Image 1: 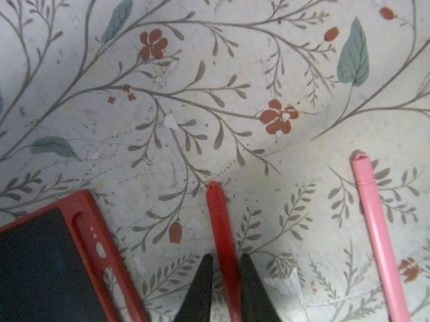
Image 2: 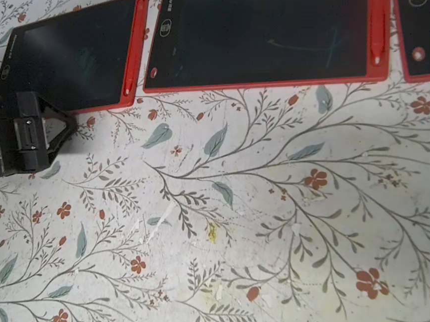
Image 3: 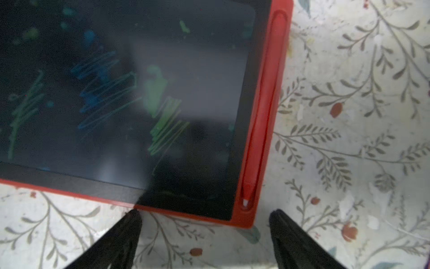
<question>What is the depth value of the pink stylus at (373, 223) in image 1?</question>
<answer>8.8 cm.</answer>
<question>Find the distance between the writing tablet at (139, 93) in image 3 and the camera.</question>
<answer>9.3 cm.</answer>
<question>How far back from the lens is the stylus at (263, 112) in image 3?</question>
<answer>9.9 cm.</answer>
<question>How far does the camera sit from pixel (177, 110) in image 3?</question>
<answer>9.4 cm.</answer>
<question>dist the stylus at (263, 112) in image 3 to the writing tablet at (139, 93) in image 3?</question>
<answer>7.9 cm.</answer>
